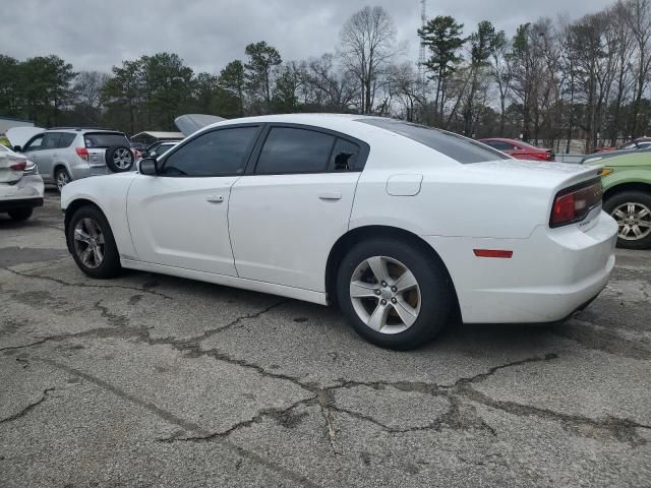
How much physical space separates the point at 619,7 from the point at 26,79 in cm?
7188

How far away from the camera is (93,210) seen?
465 cm

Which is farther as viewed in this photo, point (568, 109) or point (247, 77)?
point (247, 77)

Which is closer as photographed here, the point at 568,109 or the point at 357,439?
the point at 357,439

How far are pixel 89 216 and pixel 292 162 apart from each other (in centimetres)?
234

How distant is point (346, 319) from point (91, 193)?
275 cm

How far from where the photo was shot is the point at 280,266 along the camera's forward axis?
3498mm

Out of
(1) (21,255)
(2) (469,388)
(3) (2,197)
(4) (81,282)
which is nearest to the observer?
(2) (469,388)

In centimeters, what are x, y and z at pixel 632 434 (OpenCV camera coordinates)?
(138, 86, 223)

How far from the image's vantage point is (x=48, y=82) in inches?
2746

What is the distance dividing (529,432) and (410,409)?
551mm

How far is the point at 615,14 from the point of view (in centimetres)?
4125

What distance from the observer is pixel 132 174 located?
14.6 feet

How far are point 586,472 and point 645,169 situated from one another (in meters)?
5.15

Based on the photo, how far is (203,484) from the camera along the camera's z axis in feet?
6.42

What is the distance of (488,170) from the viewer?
2910 millimetres

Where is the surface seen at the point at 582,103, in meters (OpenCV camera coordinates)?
(25.79, -14.15, 49.81)

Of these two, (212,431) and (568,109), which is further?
(568,109)

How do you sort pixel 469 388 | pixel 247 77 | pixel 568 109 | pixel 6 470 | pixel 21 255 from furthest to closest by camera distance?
pixel 247 77 > pixel 568 109 > pixel 21 255 > pixel 469 388 > pixel 6 470

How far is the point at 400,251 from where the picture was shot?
2967 mm

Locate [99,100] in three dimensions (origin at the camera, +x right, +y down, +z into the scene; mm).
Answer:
(-34106, -21690, 74750)

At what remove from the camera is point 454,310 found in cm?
343

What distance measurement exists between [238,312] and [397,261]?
59.3 inches
